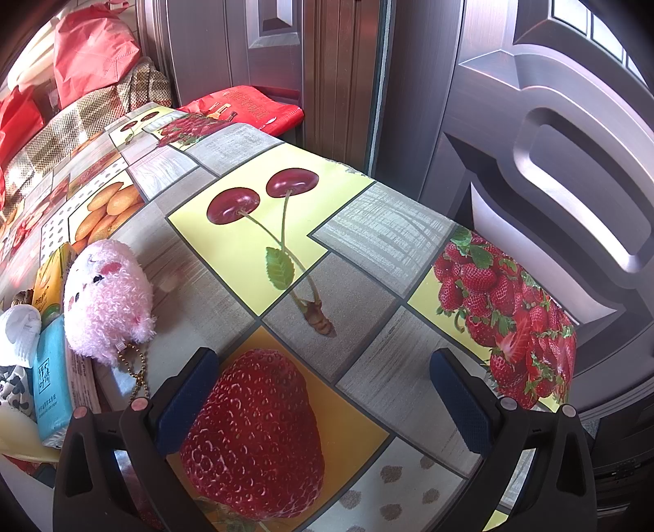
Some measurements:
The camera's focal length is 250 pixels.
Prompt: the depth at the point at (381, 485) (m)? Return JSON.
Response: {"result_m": 0.079}

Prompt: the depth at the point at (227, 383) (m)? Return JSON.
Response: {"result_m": 0.104}

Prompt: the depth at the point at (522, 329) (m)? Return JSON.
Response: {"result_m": 0.112}

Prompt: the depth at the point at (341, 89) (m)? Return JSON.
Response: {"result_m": 0.257}

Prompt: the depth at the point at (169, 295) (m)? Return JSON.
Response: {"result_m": 0.129}

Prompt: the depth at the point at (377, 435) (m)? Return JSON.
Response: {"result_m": 0.092}

